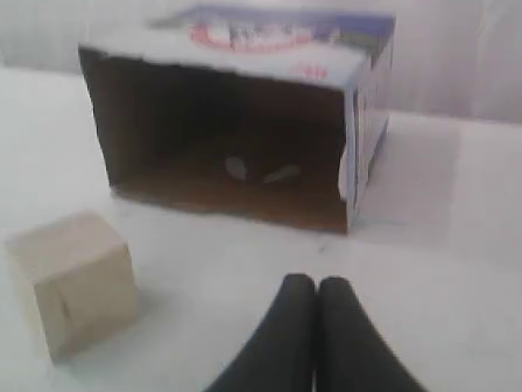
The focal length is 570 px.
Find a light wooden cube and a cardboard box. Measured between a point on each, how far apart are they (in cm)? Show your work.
Light wooden cube: pixel (76, 289), depth ≈ 36.9 cm
Cardboard box: pixel (249, 112), depth ≈ 71.2 cm
Offset in the image plane ≈ 16.2 cm
Depth offset = 71.2 - 36.9 = 34.3 cm
Straight-line distance = √(offset in the image plane² + depth offset²) = √(16.2² + 34.3²) = 37.9 cm
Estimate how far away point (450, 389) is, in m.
0.363
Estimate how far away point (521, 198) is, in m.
0.559
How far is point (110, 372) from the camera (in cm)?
37.3
